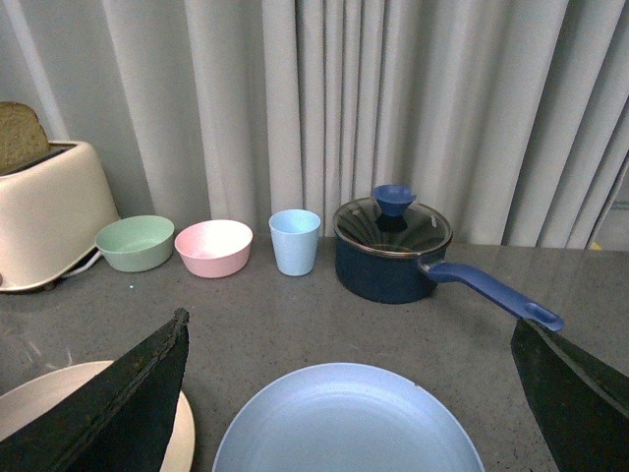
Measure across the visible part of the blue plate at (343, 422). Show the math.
Actual span ≈ 20.0 cm
Edges: (235, 417), (454, 417)
Span in the image = 454 − 235 = 219 px
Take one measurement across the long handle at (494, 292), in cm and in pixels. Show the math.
Actual span ≈ 16.5 cm
Edges: (430, 264), (563, 322)
Span in the image = √((563 − 430)² + (322 − 264)²) = 145 px
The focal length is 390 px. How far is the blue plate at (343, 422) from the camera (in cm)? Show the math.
Distance = focal length × actual span ÷ span in the image = 390 × 20.0 ÷ 219 = 35.6 cm
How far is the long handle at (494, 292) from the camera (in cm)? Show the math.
Distance = focal length × actual span ÷ span in the image = 390 × 16.5 ÷ 145 = 44.4 cm
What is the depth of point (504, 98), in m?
0.575
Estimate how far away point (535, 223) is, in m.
0.664
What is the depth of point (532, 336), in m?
0.092
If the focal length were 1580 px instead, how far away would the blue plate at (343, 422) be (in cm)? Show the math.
Distance = focal length × actual span ÷ span in the image = 1580 × 20.0 ÷ 219 = 144.3 cm
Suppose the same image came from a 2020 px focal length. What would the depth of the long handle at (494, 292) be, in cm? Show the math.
Distance = focal length × actual span ÷ span in the image = 2020 × 16.5 ÷ 145 = 229.9 cm
